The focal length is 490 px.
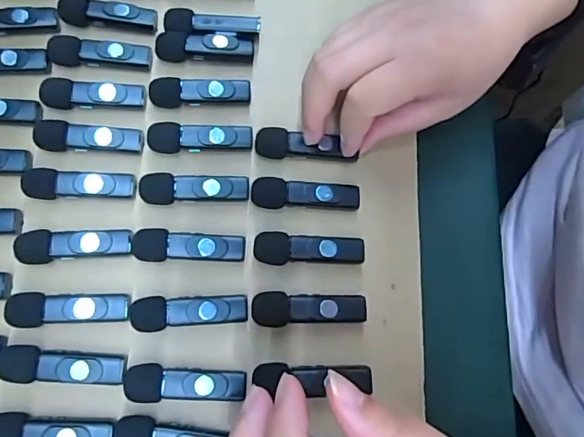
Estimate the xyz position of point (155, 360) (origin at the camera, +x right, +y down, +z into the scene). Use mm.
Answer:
(-76, 79, 270)

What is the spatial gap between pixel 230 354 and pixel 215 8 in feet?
0.769

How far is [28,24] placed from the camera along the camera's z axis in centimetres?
29.8

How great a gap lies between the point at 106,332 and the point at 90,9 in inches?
8.18

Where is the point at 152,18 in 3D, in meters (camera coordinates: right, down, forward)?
(-0.093, -0.134, 0.311)

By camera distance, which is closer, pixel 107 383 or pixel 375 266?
pixel 107 383

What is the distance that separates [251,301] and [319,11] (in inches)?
8.52

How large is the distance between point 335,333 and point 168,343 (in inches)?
3.75

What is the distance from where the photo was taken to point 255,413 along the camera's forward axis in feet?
0.601

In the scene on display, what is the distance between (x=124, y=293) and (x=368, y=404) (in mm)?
159

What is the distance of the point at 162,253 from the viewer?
0.277 metres

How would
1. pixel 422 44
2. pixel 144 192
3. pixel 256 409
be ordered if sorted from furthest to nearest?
pixel 144 192, pixel 422 44, pixel 256 409

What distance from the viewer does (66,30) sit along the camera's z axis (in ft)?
1.010

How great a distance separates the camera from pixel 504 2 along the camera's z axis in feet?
0.890

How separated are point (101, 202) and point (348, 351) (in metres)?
0.170

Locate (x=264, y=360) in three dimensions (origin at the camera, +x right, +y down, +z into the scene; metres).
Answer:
(-0.016, 0.078, 0.274)

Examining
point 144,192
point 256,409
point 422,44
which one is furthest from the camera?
point 144,192

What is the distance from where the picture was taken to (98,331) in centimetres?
27.3

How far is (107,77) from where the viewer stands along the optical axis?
0.311m

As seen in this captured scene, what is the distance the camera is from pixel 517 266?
0.375 m

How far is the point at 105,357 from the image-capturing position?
0.849 feet

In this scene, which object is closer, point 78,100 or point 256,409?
point 256,409
